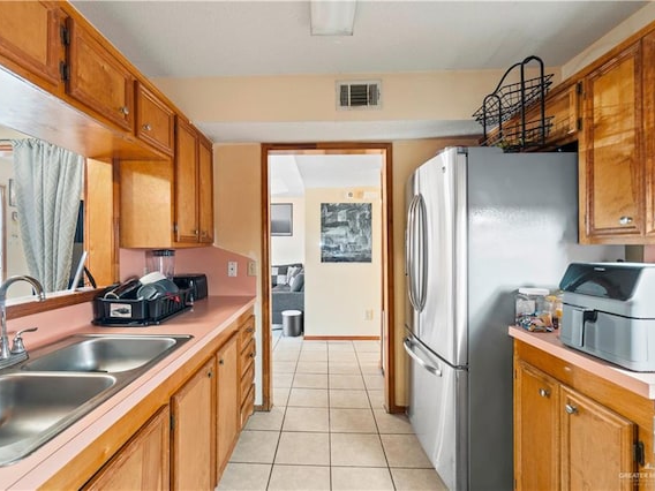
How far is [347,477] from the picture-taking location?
185 centimetres

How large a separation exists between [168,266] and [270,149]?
1.20m

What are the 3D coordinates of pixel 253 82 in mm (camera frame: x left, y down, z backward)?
(507, -1104, -2190)

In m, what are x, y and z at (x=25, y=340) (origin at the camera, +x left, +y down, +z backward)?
(1.19, 0.38, -1.25)

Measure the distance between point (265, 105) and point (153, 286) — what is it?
1.36 meters

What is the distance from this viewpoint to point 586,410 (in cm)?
115

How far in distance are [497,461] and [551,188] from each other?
1.37 meters

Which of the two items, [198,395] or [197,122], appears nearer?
[198,395]

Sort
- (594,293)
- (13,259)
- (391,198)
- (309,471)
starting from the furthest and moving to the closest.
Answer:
(391,198), (309,471), (13,259), (594,293)

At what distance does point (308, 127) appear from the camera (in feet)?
7.51

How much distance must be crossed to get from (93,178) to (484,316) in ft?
7.21

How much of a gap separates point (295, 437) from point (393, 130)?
2246mm

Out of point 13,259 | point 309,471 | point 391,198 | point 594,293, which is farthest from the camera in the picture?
point 391,198

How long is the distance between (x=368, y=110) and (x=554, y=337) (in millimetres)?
1645

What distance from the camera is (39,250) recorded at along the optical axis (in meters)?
1.49

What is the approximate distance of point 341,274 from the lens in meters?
4.60

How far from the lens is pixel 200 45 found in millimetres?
1830

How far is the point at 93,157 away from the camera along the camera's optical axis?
5.69 ft

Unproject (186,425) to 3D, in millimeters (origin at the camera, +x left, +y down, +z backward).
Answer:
(564, 718, -1277)

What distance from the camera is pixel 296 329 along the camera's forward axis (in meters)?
4.74

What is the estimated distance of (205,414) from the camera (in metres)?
1.48

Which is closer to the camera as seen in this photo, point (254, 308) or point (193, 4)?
point (193, 4)
